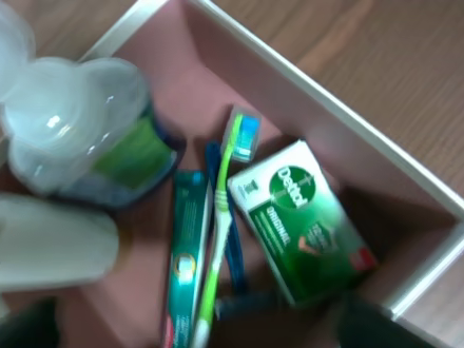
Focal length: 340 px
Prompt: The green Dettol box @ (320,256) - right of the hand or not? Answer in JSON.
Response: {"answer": true}

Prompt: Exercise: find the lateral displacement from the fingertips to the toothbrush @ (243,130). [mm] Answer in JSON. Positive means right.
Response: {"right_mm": 36}

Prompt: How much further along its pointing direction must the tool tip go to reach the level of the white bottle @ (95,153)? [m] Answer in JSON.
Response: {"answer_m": 0.081}

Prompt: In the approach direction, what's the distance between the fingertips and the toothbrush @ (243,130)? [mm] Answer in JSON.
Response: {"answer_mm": 154}

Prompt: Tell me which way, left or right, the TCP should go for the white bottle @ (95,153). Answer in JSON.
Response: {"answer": "left"}

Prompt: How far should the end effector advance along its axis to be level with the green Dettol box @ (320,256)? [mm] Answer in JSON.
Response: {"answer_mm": 91}

